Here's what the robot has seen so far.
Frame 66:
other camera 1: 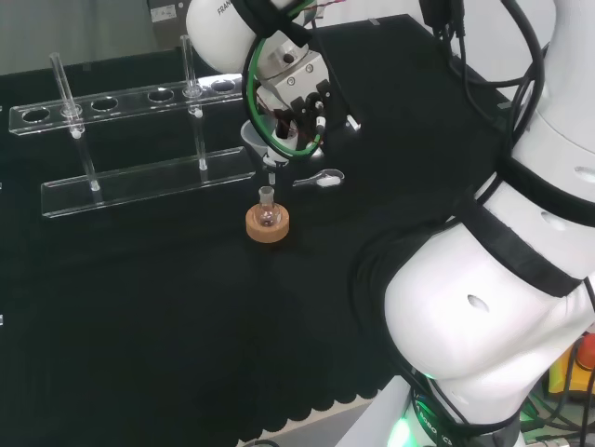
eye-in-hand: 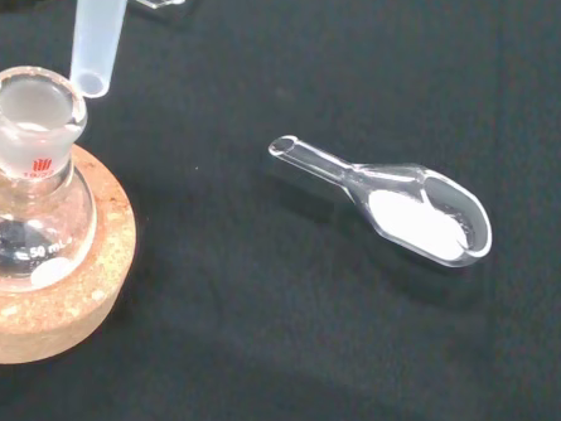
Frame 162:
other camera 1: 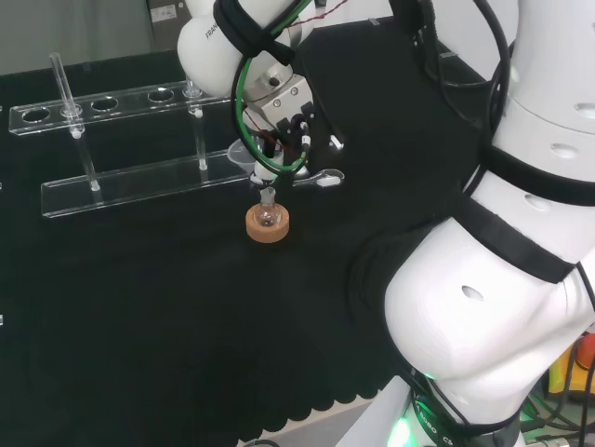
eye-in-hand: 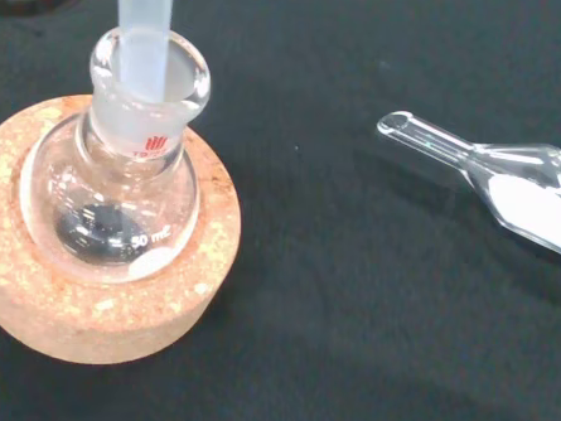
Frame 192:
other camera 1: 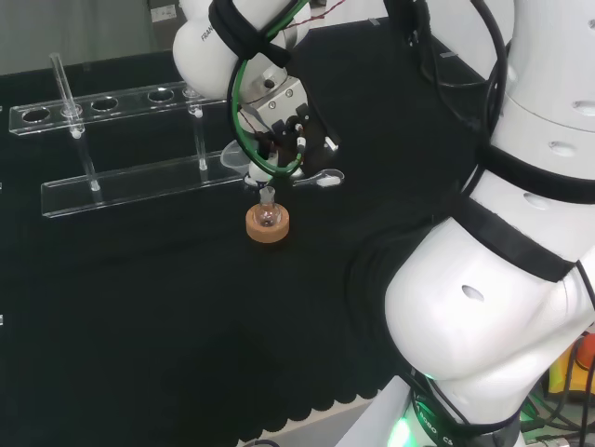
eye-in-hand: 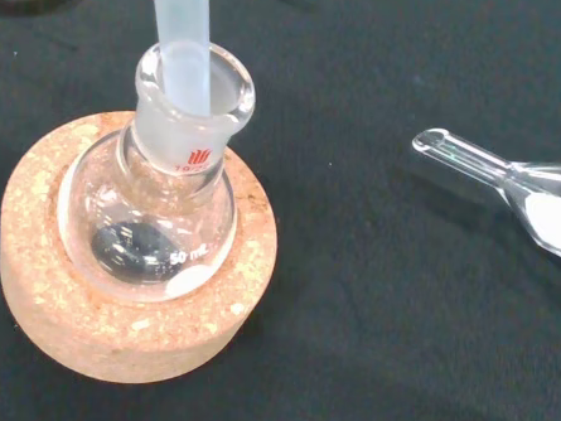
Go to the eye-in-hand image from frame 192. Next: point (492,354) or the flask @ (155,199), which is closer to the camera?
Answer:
the flask @ (155,199)
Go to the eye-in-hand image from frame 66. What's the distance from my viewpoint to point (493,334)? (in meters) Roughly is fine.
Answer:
about 0.34 m
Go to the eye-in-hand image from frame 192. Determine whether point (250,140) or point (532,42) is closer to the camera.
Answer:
point (250,140)
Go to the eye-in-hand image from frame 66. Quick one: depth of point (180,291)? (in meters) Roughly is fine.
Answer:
about 0.29 m
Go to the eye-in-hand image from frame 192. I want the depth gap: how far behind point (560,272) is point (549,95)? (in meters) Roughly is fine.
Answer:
about 0.05 m
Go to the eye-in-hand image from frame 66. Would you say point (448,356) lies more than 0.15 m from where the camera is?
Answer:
yes
